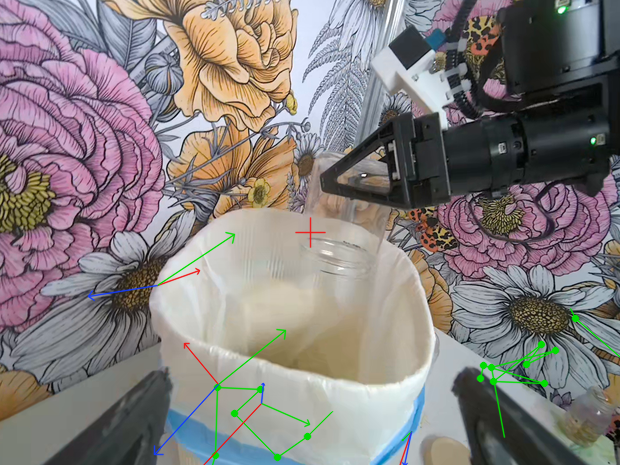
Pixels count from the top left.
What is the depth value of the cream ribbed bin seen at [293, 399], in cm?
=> 20.3cm.
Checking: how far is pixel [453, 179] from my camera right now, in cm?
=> About 24.0cm from the camera.
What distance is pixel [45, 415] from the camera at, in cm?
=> Approximately 42.7cm.
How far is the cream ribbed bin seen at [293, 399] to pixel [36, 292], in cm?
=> Around 38.9cm, point to point.
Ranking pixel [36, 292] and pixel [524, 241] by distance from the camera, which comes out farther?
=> My answer is pixel [524, 241].
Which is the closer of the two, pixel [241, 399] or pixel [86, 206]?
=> That's pixel [241, 399].
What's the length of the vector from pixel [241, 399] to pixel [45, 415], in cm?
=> Around 40.3cm.
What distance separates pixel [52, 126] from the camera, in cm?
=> Around 33.7cm.
